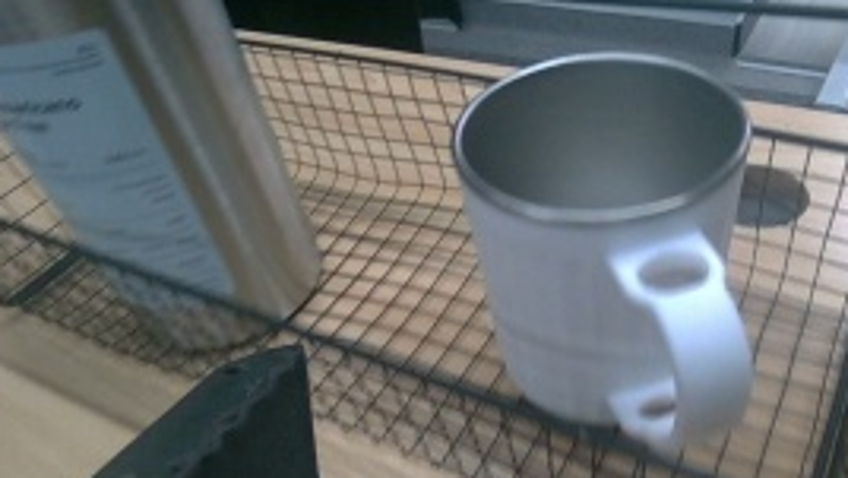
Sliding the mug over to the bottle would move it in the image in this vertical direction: up.
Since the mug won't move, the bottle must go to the right in the image to meet it.
